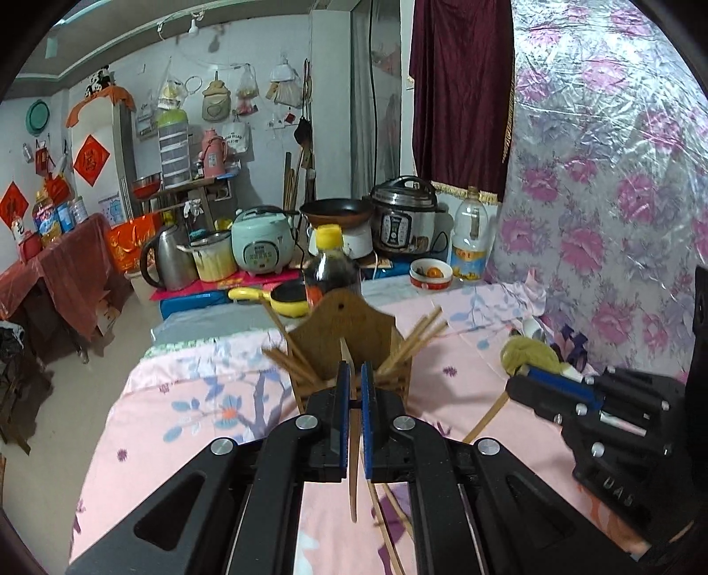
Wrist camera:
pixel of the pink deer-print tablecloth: (x=186, y=412)
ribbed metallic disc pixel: not found
